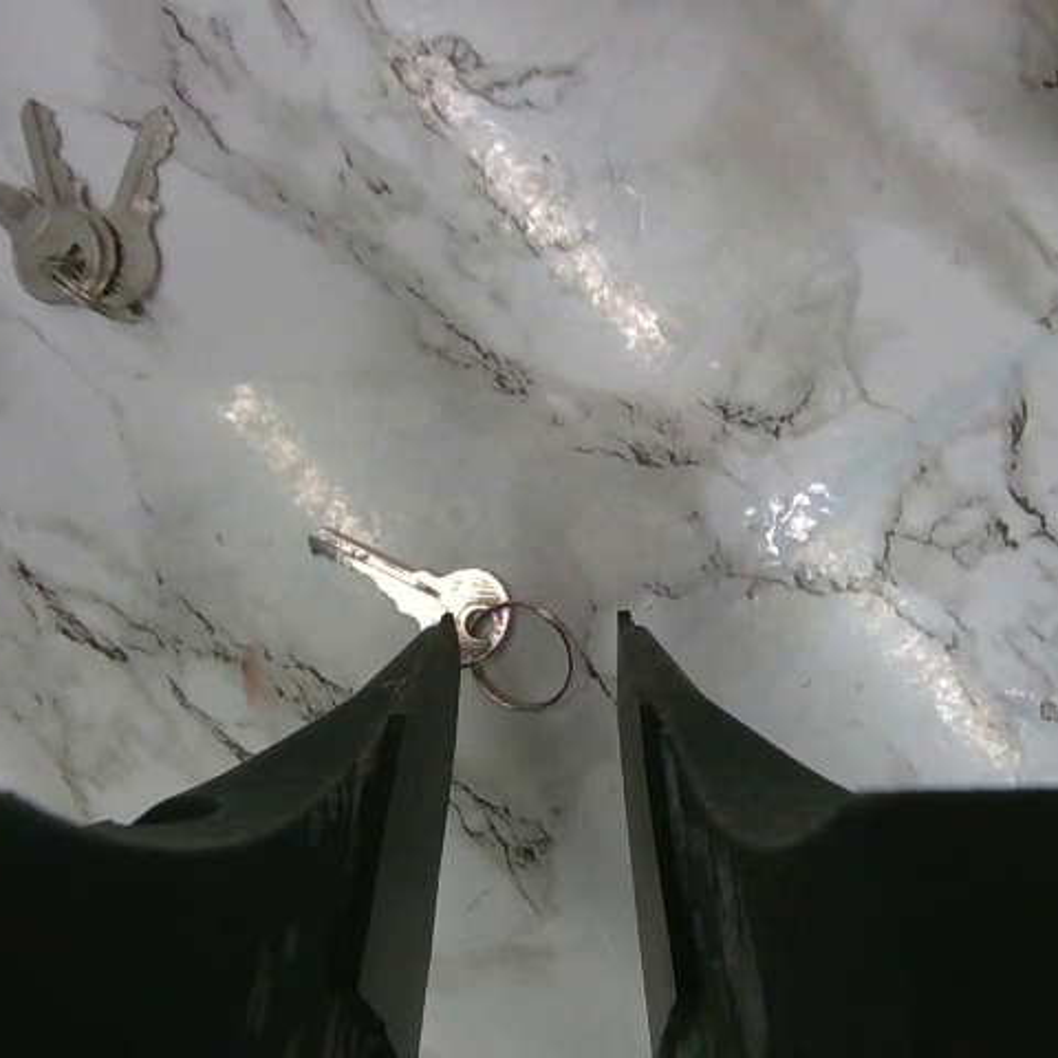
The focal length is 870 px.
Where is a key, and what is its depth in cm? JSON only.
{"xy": [135, 208], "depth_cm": 17.1}
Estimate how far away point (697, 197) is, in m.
0.166
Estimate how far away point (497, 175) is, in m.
0.167
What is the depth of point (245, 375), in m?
0.173
